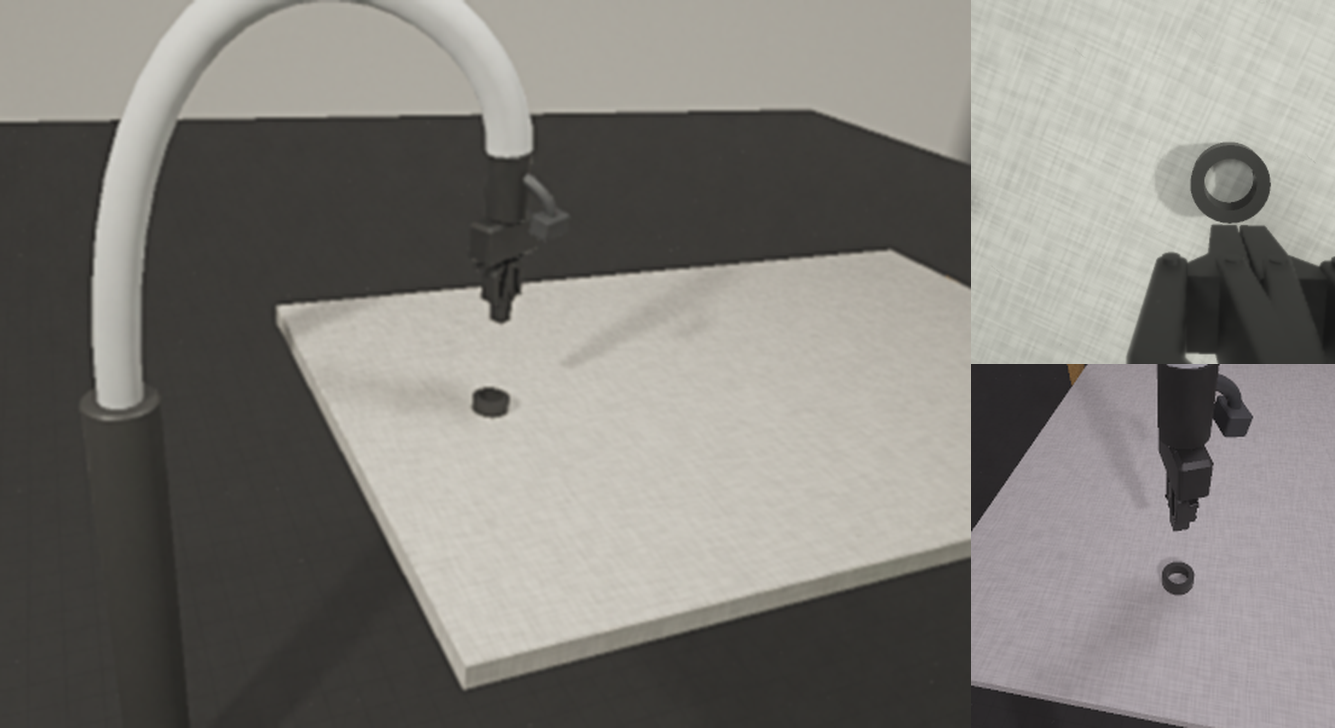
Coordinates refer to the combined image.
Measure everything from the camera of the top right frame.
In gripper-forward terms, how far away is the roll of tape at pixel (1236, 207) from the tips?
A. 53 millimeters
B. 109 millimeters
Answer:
B
